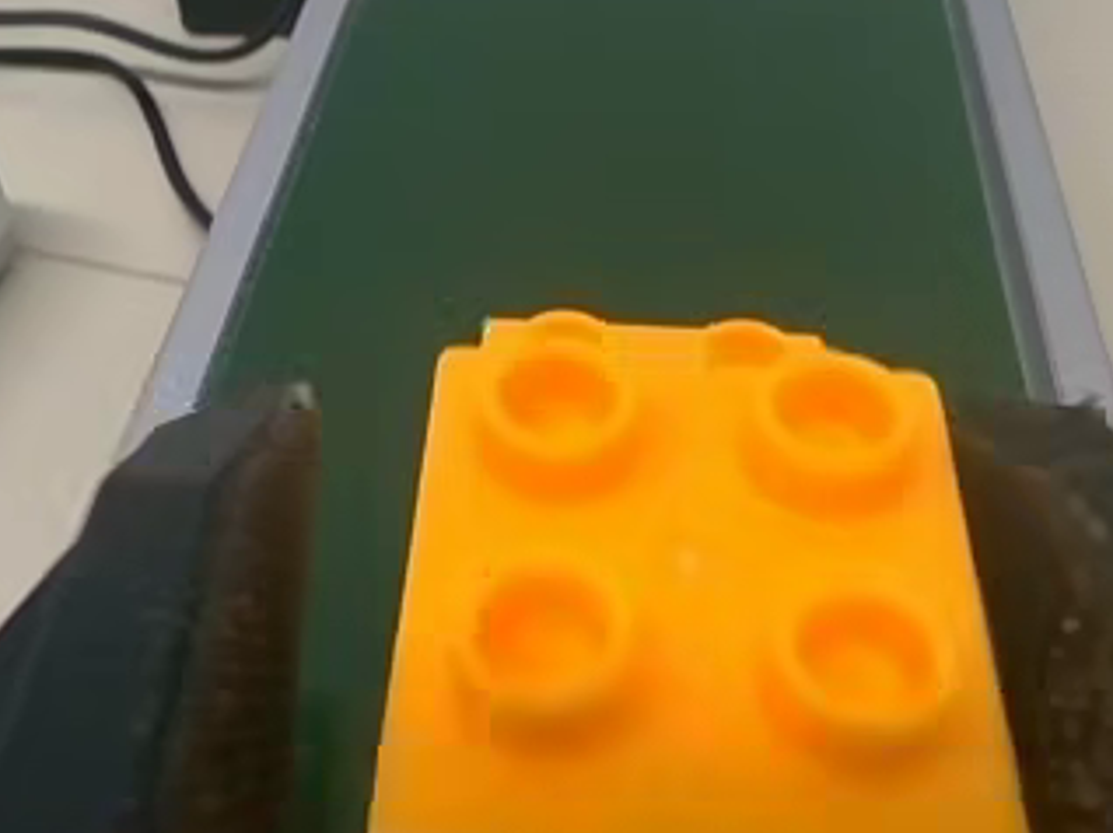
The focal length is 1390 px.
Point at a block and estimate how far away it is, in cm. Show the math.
Location: (698, 736)
Endpoints: (383, 724), (1006, 724)
Span in pixels = 1006 − 383 = 623 px
True span ≈ 3.4 cm
Depth = focal length × true span ÷ span in pixels = 1390 × 3.4 ÷ 623 = 7.6 cm
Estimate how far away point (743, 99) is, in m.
0.174
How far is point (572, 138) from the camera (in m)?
0.168
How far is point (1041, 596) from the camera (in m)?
0.080
